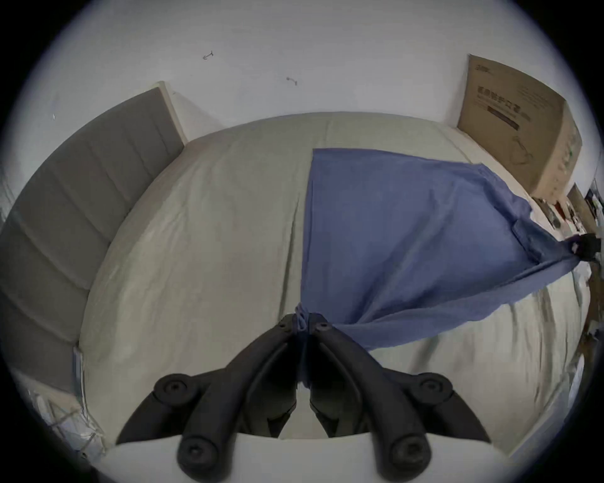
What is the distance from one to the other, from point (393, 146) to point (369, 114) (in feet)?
1.219

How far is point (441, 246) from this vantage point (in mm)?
210

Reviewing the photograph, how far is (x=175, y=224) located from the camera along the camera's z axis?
0.997 feet

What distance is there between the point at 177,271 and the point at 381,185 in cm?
37.5

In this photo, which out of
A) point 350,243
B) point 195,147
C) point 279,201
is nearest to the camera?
point 350,243

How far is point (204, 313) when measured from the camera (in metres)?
0.194

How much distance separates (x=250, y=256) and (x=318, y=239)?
0.096m

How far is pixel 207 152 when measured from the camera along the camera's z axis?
0.520 meters

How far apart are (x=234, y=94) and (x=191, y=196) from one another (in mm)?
595

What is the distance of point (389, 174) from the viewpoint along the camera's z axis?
0.314 metres

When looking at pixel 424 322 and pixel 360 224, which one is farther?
pixel 360 224

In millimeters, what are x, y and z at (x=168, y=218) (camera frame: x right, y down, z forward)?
(-294, -54, 321)

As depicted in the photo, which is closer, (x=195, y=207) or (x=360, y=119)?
(x=195, y=207)

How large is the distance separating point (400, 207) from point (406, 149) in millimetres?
267

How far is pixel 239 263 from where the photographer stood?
0.768ft

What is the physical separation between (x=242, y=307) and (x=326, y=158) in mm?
340

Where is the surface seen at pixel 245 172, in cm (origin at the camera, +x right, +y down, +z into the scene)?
(-13.1, -16.2, 37.9)

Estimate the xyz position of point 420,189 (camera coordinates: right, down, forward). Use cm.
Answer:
(22.2, -10.0, 28.0)

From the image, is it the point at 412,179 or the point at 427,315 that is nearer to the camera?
the point at 427,315

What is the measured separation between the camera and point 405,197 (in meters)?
0.272

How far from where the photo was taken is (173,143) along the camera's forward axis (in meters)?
0.592

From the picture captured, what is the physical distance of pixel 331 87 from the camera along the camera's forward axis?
22.75 inches

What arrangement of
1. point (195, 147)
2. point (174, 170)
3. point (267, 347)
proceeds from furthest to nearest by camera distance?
point (195, 147), point (174, 170), point (267, 347)
